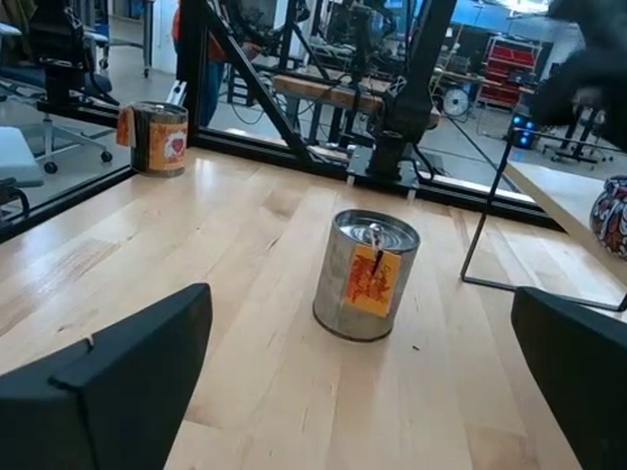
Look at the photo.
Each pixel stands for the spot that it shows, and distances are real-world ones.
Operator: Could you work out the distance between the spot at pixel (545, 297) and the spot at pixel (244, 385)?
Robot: My estimate is 24.2cm.
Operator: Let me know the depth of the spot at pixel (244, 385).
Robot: Somewhere near 29.6cm.
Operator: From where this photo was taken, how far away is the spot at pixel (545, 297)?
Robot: Looks like 9.5cm.
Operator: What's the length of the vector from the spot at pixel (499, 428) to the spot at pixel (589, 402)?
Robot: Best guess: 26.0cm.
